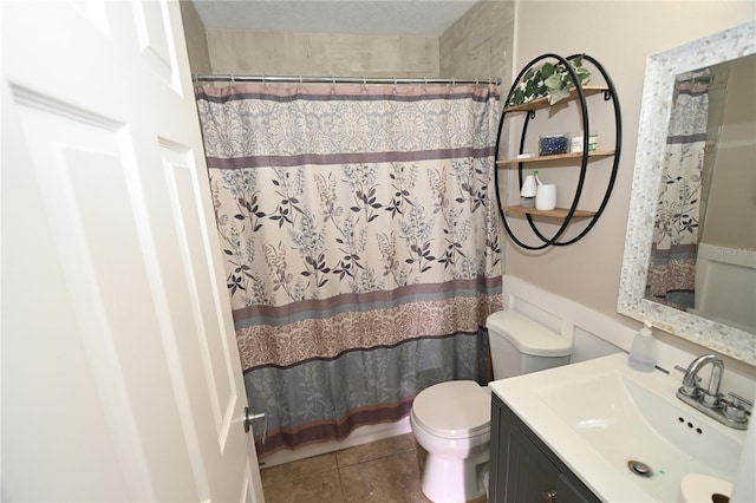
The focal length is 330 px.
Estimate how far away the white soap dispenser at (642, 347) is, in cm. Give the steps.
Opposite edges: (646, 322), (640, 371)
Actual size ≈ 17.0 cm
Apparent size = √((646 - 640)² + (371 - 322)²) = 49 px
Depth = focal length × actual size / apparent size = 330 × 17.0 / 49 = 114.5 cm
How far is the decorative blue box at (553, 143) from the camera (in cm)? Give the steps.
Opposite edges: (538, 145), (569, 145)
Actual size ≈ 12.7 cm
Apparent size = 569 - 538 = 31 px
Depth = focal length × actual size / apparent size = 330 × 12.7 / 31 = 135.2 cm
